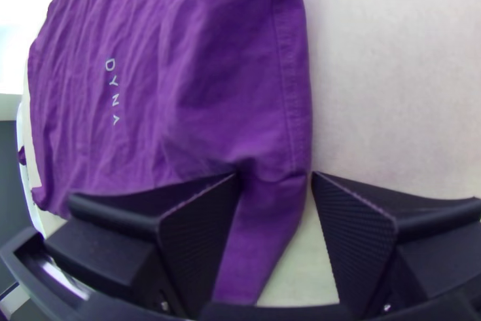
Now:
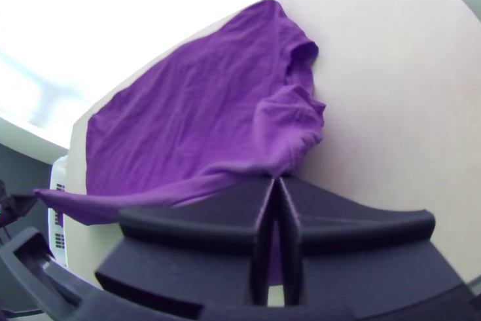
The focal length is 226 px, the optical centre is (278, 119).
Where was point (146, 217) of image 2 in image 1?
on the gripper
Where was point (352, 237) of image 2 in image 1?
on the gripper
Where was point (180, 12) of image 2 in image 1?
out of view
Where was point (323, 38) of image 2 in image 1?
out of view
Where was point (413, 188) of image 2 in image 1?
[435, 22]
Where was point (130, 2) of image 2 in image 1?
out of view
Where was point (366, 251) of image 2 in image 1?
on the gripper
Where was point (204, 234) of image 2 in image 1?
on the gripper
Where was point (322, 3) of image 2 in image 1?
out of view
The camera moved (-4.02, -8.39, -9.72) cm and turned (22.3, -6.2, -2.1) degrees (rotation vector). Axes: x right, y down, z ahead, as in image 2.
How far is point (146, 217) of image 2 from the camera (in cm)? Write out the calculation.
Match in image 1: it moves with the camera, so can't triangulate
Depth by eye: about 3.7 cm
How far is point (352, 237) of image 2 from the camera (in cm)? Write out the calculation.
Match in image 1: it moves with the camera, so can't triangulate
Depth by eye: about 3.6 cm
